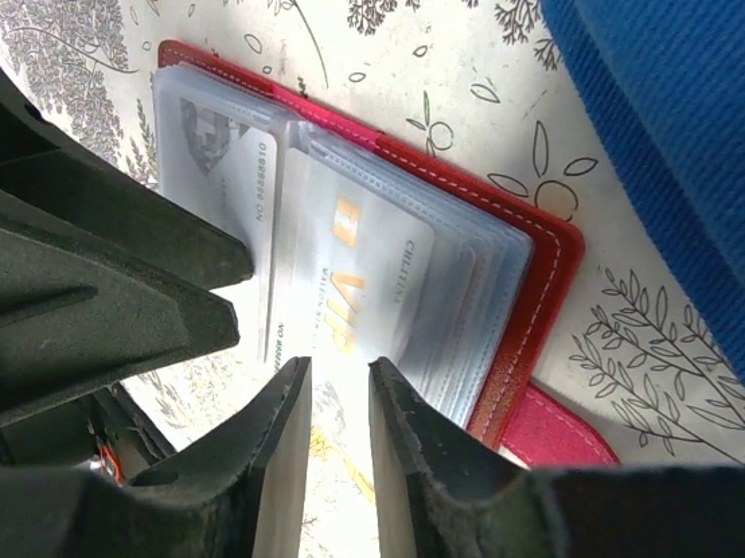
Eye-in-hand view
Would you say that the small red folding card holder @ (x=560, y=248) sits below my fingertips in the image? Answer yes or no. no
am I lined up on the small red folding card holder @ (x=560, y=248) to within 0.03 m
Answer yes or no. no
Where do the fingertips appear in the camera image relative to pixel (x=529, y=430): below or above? above
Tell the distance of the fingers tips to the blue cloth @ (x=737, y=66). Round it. 0.11 m
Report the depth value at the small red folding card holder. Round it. 0.12 m
